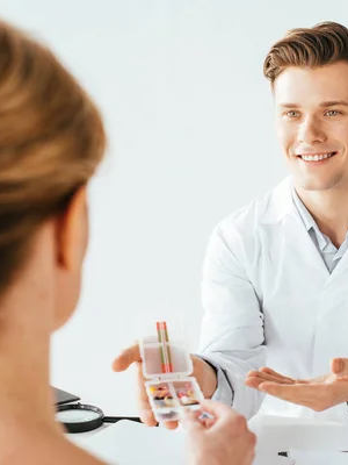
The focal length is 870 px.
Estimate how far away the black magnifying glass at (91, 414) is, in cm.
161.7
